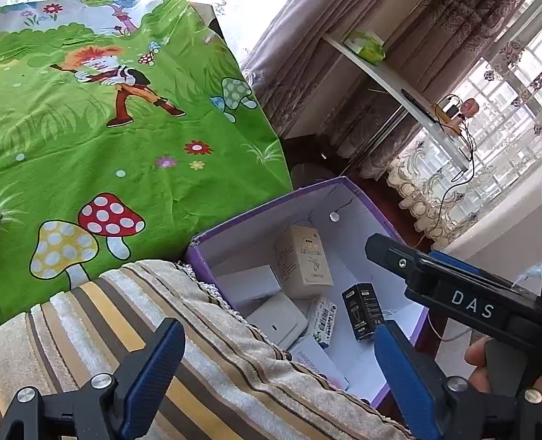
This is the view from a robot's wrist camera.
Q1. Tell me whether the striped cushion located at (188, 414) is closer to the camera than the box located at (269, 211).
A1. Yes

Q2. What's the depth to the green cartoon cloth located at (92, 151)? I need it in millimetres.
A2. Estimated at 272 millimeters.

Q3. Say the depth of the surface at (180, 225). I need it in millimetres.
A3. 276 millimeters, roughly.

